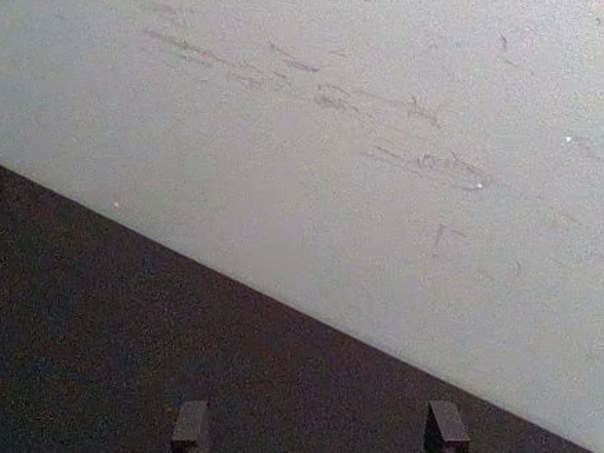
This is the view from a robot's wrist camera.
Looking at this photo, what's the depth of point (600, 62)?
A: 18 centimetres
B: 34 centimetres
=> B
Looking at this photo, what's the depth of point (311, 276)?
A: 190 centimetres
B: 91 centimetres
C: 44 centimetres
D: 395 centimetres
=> C
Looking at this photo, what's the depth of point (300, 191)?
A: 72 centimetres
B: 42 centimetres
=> B
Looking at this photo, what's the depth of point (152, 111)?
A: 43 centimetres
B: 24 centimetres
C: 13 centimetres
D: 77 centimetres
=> A
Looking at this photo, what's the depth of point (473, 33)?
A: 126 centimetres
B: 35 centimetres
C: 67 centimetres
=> B
